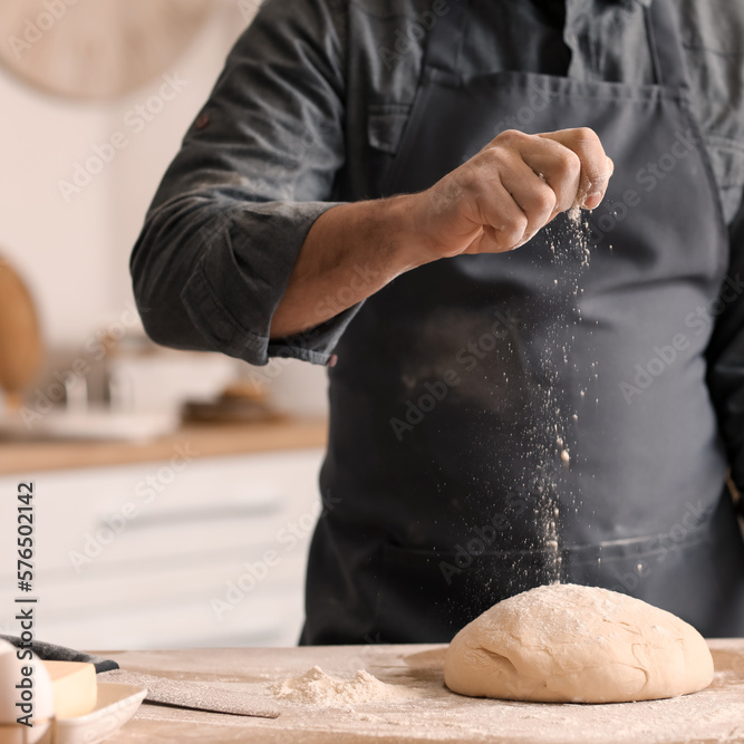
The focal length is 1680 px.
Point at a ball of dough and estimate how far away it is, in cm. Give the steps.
Location: (577, 650)
Opposite edges: (450, 648), (711, 655)
Span in pixels = √((711 − 450)² + (655 − 648)²) = 261 px
True span ≈ 20.0 cm
Distance = focal length × true span ÷ span in pixels = 1680 × 20.0 ÷ 261 = 128.7 cm
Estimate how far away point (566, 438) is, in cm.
146.6
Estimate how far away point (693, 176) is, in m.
1.544
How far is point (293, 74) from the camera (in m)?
1.444
